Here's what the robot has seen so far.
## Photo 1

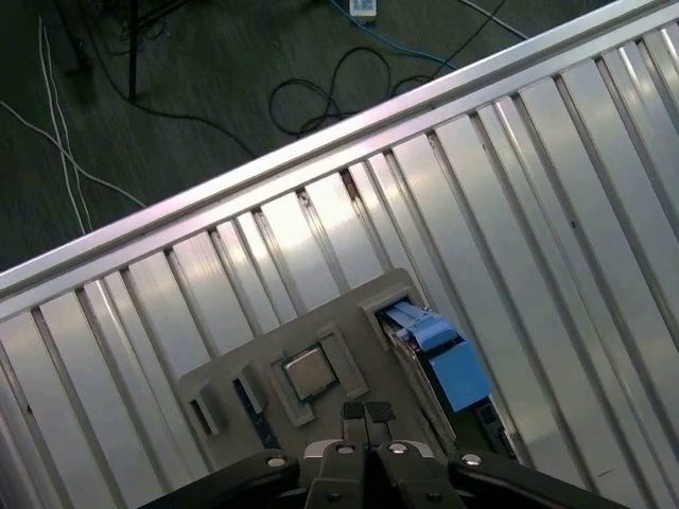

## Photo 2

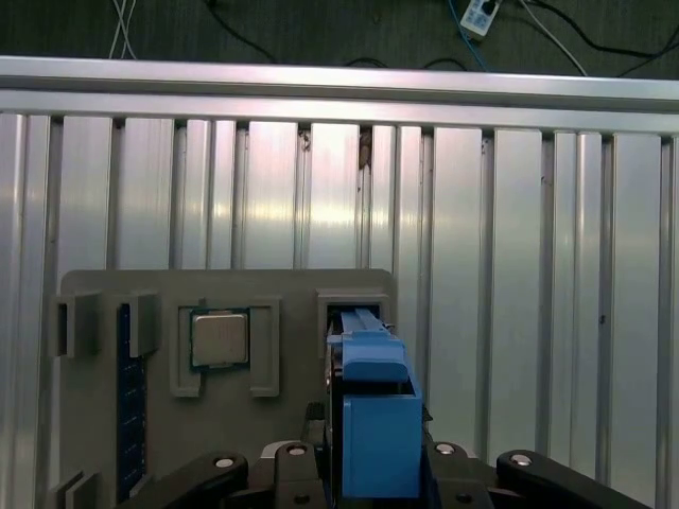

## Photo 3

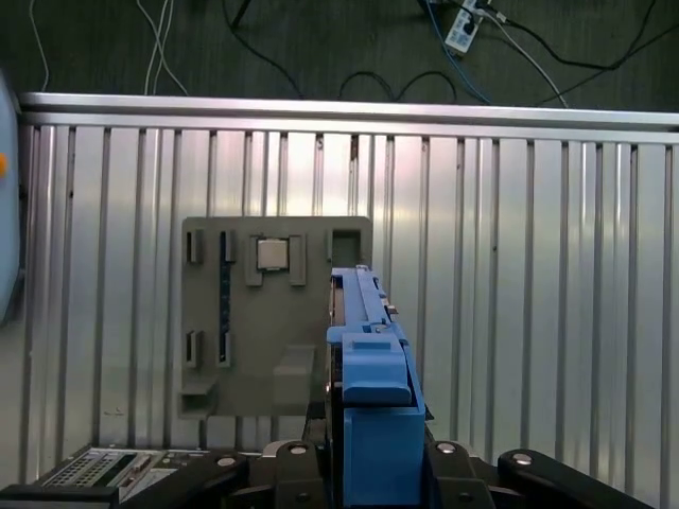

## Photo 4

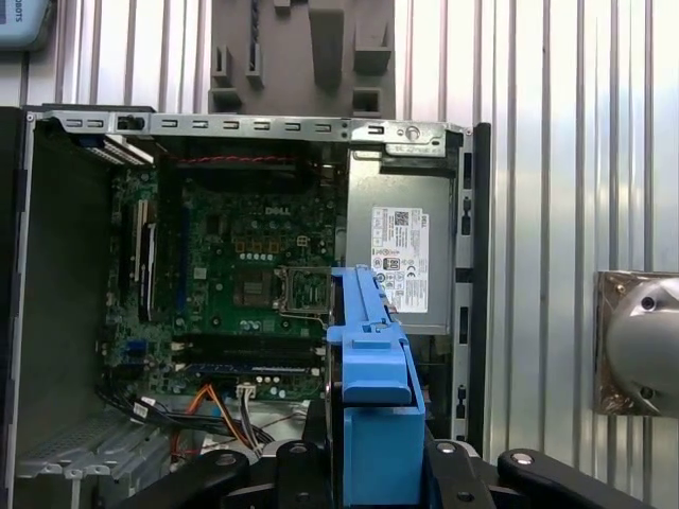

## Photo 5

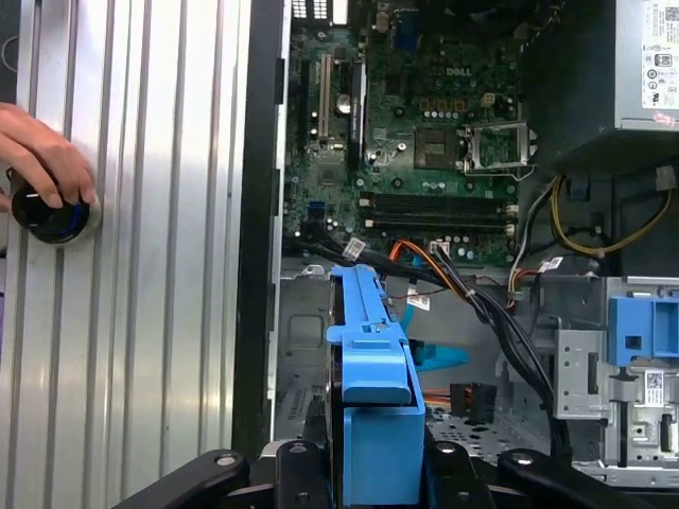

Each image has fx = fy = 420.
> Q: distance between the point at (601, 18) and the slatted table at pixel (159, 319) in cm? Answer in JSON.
{"estimate_cm": 47.7}
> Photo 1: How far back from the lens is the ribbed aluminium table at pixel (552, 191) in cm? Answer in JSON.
{"estimate_cm": 35.5}
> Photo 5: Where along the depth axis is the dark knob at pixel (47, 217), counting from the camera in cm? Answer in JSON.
{"estimate_cm": 39.6}
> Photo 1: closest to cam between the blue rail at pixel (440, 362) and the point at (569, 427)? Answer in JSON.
{"estimate": "blue rail at pixel (440, 362)"}
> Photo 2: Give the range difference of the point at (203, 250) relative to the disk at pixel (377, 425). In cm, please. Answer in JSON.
{"estimate_cm": 15.7}
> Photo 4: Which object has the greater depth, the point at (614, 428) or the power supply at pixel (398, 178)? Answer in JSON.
{"estimate": "point at (614, 428)"}
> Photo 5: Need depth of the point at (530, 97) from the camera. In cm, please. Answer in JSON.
{"estimate_cm": 42.7}
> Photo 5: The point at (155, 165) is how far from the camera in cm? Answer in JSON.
{"estimate_cm": 45.2}
